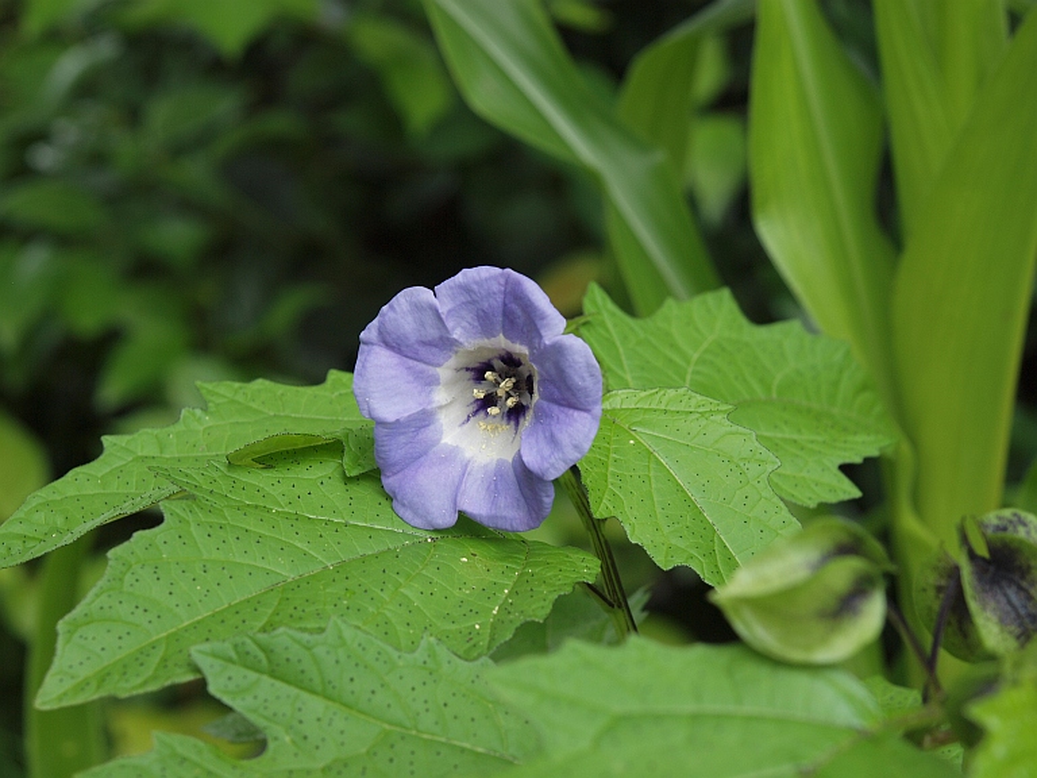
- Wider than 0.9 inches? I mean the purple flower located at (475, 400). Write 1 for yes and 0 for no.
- 1
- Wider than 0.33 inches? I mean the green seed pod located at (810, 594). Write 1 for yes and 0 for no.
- 1
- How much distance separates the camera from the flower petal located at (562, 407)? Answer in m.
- 0.212 metres
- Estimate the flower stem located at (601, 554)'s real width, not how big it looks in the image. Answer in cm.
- 0.2 centimetres
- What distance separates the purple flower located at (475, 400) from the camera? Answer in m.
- 0.233 metres
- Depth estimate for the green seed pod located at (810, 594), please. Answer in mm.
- 179 millimetres
